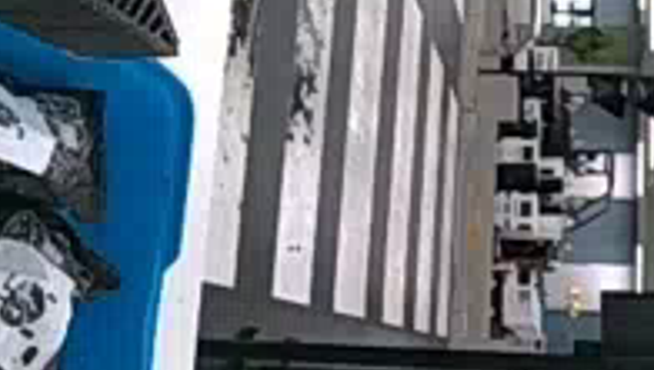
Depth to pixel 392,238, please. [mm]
4525 mm.
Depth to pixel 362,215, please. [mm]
3878 mm.
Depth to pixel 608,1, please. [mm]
8308 mm.
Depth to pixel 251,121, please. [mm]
2599 mm.
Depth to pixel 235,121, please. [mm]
2488 mm.
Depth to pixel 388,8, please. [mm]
4301 mm.
